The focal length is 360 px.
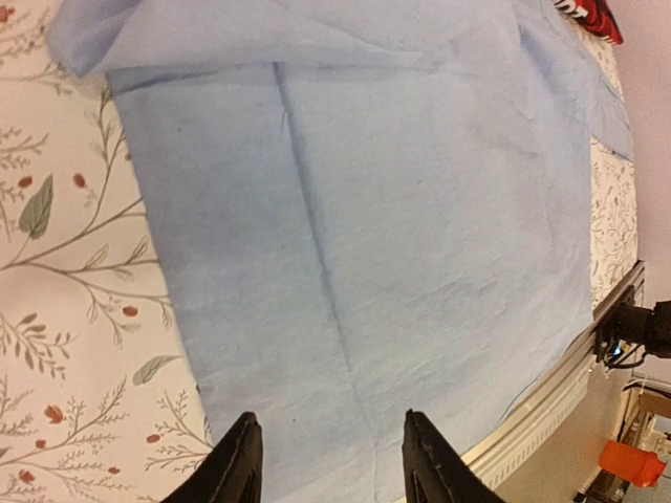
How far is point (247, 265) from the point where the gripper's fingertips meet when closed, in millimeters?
113

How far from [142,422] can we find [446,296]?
22.1 cm

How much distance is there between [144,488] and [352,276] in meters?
0.191

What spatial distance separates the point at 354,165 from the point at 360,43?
8.3 centimetres

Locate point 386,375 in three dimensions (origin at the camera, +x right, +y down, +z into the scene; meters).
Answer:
(0.038, 0.090, 0.237)

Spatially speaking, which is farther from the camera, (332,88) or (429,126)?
(429,126)

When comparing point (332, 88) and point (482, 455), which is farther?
point (482, 455)

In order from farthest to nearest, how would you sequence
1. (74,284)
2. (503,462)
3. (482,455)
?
(503,462)
(482,455)
(74,284)

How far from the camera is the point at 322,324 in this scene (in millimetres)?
210

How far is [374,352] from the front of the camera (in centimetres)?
22.9

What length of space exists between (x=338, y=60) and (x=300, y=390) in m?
0.206

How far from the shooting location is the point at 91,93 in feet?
0.469

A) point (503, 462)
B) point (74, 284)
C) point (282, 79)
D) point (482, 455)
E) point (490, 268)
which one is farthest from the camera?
point (503, 462)

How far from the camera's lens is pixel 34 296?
0.136 metres

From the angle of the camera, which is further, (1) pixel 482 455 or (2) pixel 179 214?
(1) pixel 482 455

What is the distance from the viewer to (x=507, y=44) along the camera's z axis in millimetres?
275

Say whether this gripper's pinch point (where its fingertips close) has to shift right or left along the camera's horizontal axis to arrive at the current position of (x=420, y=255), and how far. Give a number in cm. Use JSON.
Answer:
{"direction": "right", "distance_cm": 6.1}

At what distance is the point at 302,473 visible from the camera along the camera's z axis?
0.703 feet

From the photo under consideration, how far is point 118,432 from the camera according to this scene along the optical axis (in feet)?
0.521

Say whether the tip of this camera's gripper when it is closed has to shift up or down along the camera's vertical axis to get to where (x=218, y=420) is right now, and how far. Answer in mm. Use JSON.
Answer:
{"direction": "down", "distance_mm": 50}

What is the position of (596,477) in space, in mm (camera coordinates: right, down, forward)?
(689, 603, 620)

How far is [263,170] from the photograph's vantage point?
0.618 feet

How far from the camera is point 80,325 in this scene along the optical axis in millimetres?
149

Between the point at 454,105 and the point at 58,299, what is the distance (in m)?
0.289

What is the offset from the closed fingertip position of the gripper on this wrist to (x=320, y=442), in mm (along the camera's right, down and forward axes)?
(-8, 81, 125)

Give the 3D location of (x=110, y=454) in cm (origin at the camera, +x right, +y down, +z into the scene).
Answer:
(-12.9, 12.0, 15.6)

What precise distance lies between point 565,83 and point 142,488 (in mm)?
499
